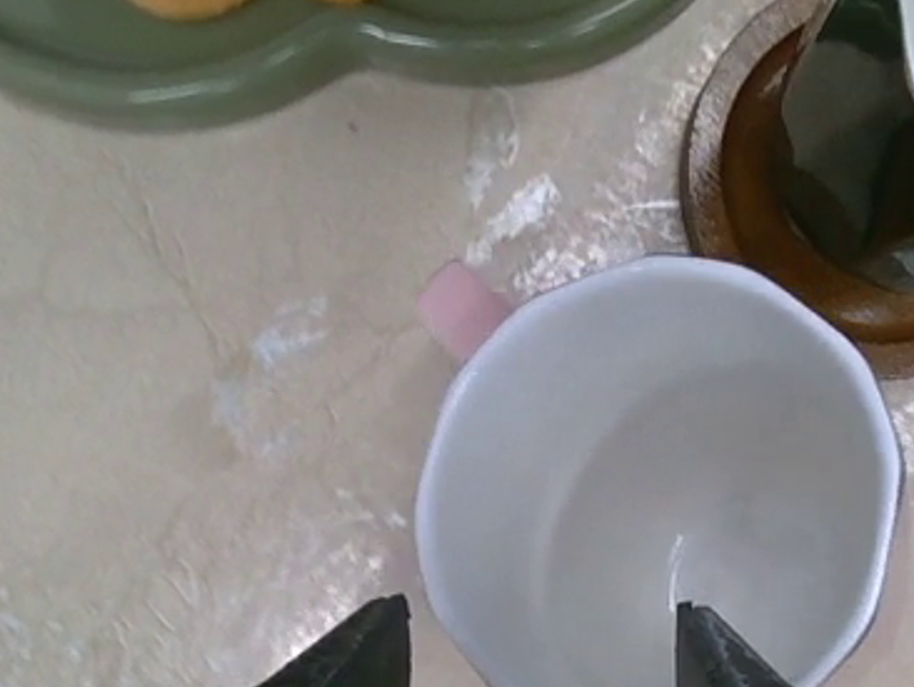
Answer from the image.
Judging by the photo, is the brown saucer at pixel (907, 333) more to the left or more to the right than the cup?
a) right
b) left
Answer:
a
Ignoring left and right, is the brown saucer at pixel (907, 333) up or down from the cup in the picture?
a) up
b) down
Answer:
a
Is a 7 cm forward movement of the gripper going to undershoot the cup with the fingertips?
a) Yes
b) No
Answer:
b
